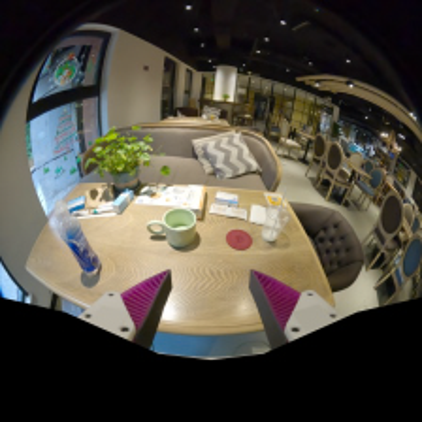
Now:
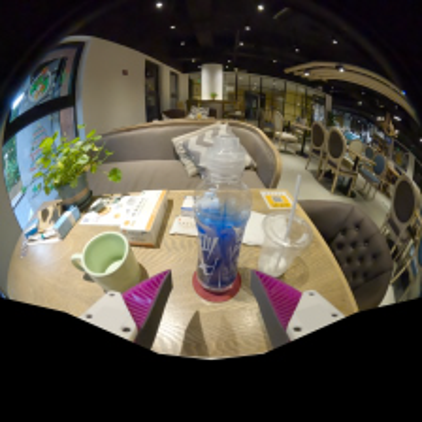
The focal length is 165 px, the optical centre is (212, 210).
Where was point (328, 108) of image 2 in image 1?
[335, 118]
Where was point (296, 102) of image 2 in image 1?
[304, 110]
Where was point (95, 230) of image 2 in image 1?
[152, 208]
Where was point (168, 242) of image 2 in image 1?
[209, 217]
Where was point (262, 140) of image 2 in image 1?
[268, 150]
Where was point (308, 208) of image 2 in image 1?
[297, 208]
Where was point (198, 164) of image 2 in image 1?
[215, 165]
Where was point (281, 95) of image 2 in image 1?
[291, 100]
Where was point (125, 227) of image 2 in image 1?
[184, 206]
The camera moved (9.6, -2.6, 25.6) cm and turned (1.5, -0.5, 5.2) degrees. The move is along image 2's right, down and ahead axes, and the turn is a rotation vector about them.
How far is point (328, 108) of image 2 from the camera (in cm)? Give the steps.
Match in image 1: (335, 118)
Lens distortion: too large to triangulate
Depth: about 394.4 cm
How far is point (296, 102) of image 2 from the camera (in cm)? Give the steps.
Match in image 1: (304, 110)
Lens distortion: too large to triangulate
Depth: about 462.9 cm
